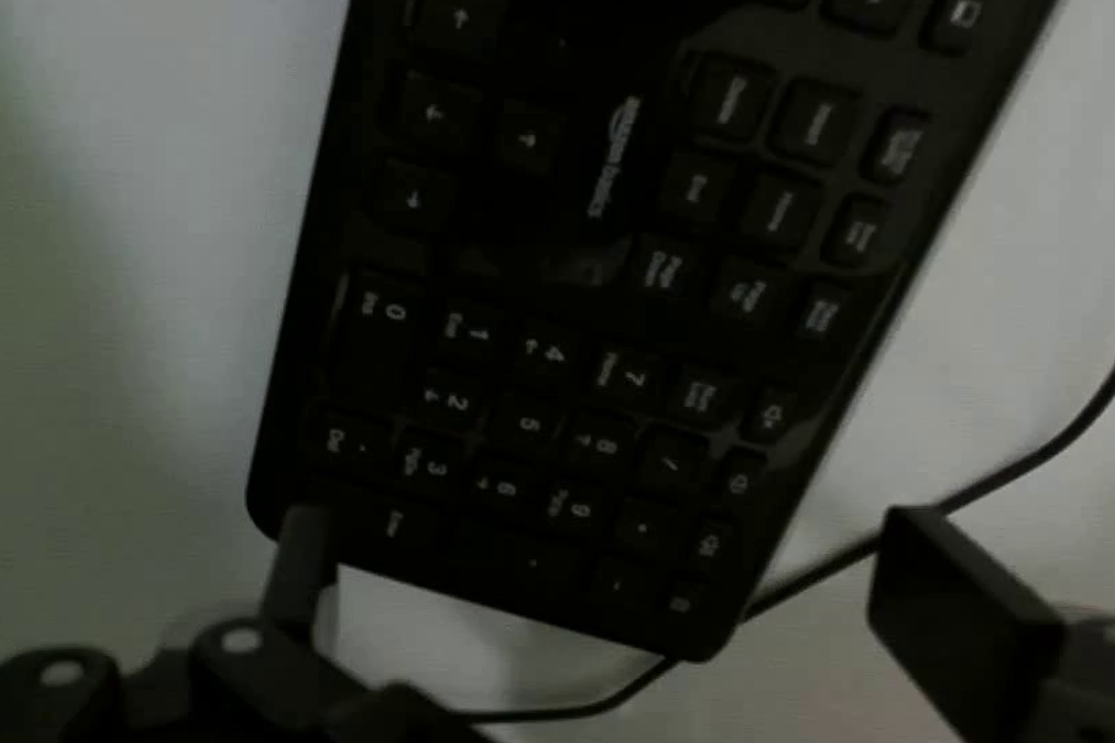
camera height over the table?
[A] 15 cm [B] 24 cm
B

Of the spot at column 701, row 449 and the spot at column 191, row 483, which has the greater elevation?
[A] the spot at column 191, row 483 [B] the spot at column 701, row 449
B

